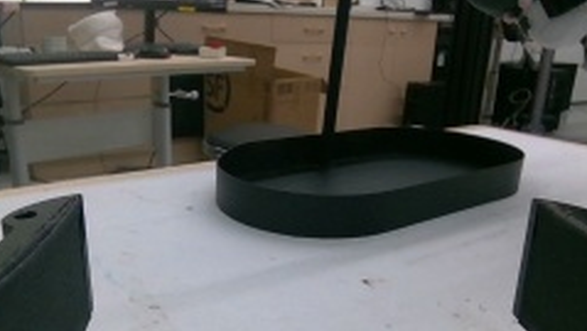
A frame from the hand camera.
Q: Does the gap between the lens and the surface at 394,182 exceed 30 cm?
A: yep
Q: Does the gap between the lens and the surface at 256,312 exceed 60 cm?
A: nope
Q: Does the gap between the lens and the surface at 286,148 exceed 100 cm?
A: nope
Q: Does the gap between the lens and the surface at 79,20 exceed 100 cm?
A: yep
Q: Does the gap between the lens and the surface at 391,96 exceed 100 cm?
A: yep
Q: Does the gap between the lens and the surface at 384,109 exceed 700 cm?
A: nope
